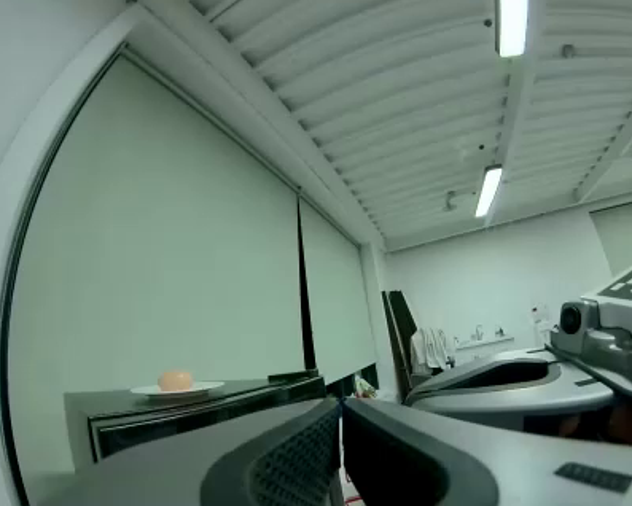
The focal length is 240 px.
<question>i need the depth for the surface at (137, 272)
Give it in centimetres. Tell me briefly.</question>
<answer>In camera coordinates, the surface at (137, 272) has a depth of 85.7 cm.</answer>
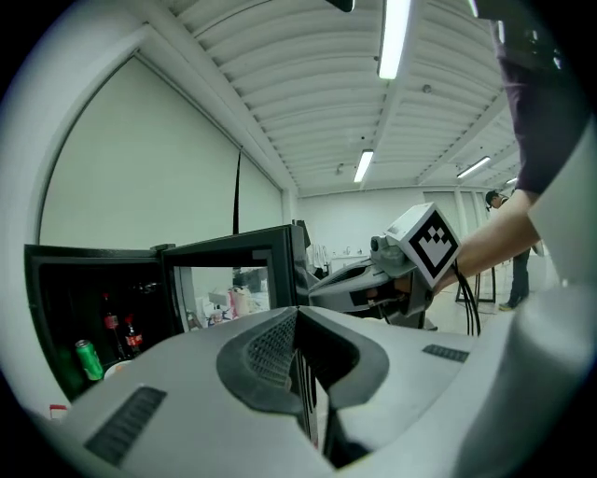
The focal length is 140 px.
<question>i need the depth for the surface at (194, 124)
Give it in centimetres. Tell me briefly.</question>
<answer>In camera coordinates, the surface at (194, 124) has a depth of 101.9 cm.</answer>
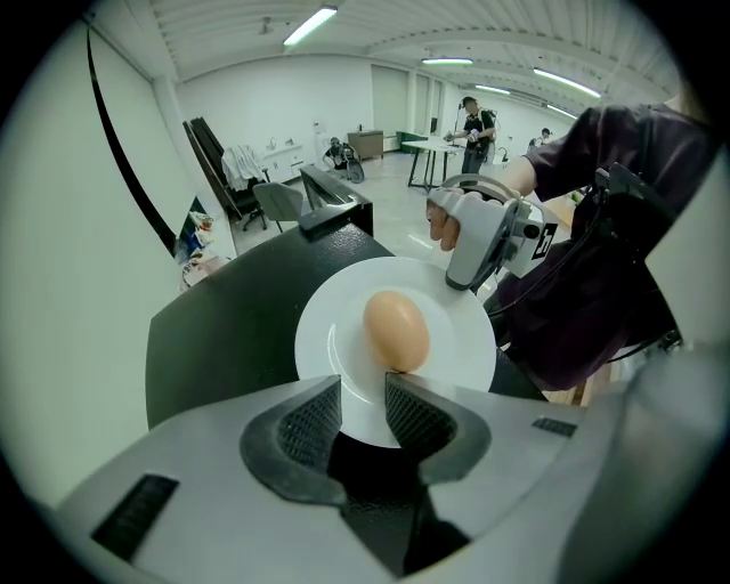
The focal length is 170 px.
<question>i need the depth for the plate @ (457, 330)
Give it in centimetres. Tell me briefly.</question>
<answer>In camera coordinates, the plate @ (457, 330) has a depth of 13.5 cm.</answer>
